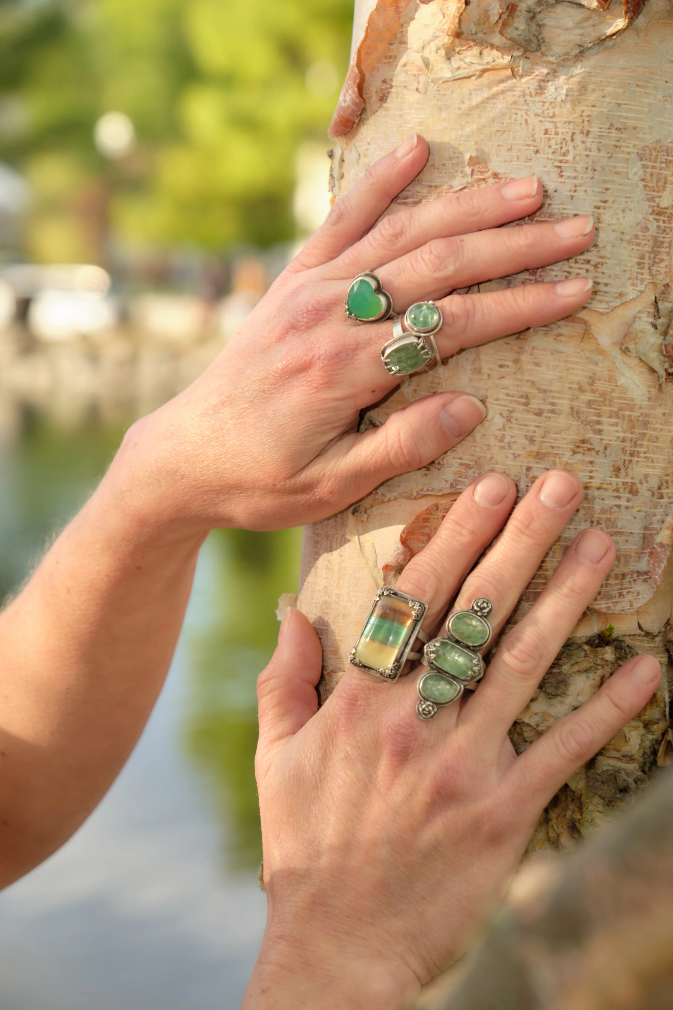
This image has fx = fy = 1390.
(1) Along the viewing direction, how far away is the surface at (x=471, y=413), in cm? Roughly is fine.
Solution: Around 47 cm.
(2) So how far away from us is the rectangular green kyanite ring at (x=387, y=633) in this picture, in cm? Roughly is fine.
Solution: Around 45 cm.
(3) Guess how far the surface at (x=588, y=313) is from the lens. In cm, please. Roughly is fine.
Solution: Around 47 cm.
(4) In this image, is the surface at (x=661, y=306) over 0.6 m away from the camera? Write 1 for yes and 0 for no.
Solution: 0
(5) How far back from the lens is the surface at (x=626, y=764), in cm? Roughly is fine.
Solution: Around 48 cm.
